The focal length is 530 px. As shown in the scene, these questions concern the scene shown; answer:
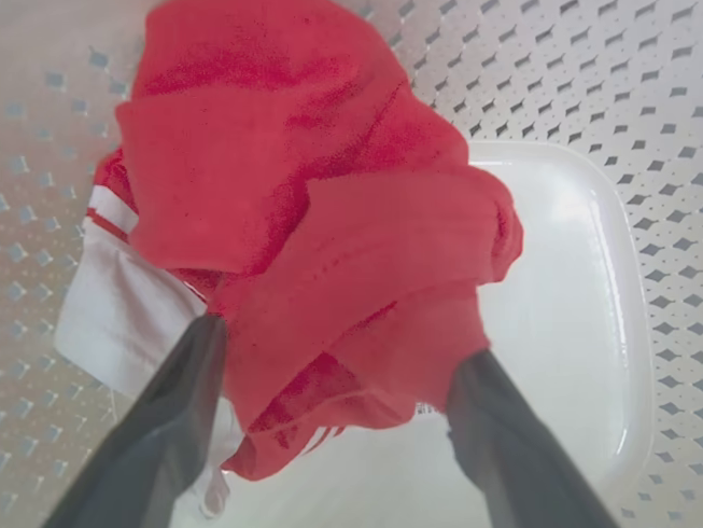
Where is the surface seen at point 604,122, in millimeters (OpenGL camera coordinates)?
(107, 60, -231)

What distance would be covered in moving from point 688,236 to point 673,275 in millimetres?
20

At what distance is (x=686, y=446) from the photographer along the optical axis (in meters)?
0.247

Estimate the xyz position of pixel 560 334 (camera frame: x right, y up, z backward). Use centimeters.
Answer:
(10.2, -3.5, -26.1)

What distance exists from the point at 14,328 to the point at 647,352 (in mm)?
270

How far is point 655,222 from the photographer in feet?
0.836

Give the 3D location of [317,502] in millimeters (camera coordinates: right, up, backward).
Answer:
(-16, -111, -243)

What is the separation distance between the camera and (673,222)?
9.76 inches

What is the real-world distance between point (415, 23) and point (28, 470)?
0.589 feet

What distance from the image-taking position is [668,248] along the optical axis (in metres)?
0.253

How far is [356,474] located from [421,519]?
3.7cm

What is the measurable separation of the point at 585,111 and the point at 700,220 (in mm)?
73

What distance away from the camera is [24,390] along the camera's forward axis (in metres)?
0.157

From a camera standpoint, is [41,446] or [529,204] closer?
[41,446]

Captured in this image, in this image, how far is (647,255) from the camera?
10.23 inches

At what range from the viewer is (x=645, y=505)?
246 mm

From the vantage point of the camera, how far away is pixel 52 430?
166 millimetres

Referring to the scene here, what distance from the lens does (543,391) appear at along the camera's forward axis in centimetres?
25.8

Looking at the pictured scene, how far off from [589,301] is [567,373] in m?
0.037
